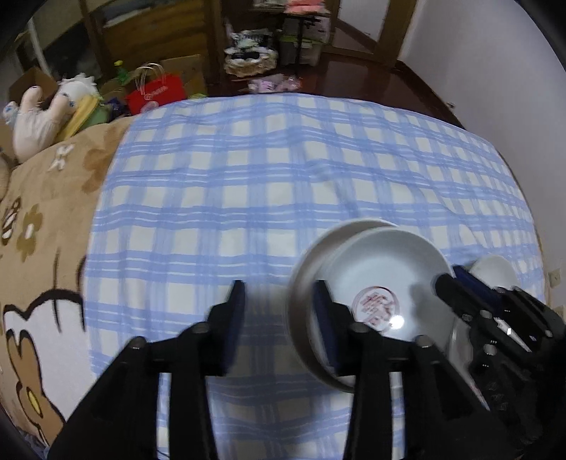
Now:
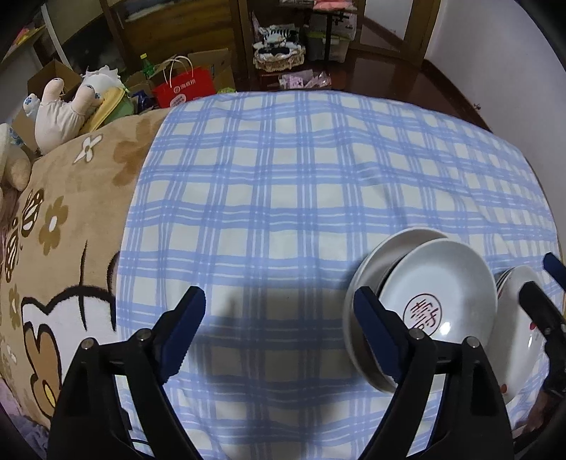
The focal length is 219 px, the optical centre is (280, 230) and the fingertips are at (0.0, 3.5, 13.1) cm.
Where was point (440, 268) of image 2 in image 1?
[390, 260]
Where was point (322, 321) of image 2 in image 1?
[272, 316]
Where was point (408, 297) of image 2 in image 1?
[357, 290]
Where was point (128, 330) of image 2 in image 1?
[95, 329]
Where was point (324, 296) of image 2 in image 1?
[272, 292]
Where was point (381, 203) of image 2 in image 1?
[332, 199]
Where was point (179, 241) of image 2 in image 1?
[137, 242]
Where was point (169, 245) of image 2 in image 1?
[129, 246]
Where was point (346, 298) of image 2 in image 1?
[294, 293]
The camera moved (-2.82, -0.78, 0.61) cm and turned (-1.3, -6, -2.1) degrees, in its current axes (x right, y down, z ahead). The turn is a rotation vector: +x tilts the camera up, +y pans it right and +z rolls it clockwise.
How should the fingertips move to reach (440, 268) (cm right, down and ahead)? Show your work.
Same point in image 1: (390, 260)
Lens distortion: too large to triangulate
Depth by eye ≈ 14.5 cm
Right of the camera ≈ 13.4 cm
Down from the camera ≈ 3.2 cm
From the fingertips = (right, down, depth) - fingertips = (13.4, 3.2, 14.5) - (0.0, 3.5, 13.1) = (13.4, -0.3, 1.4) cm
Between the fingers? no
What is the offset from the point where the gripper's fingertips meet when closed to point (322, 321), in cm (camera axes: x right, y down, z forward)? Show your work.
Same point in image 1: (272, 316)
Lens distortion: too large to triangulate
Depth by eye ≈ 17.9 cm
Right of the camera ≈ 3.8 cm
Down from the camera ≈ 8.0 cm
From the fingertips = (right, down, depth) - fingertips = (3.8, 8.0, 17.9) - (0.0, 3.5, 13.1) = (3.8, 4.5, 4.8) cm
Between the fingers? no
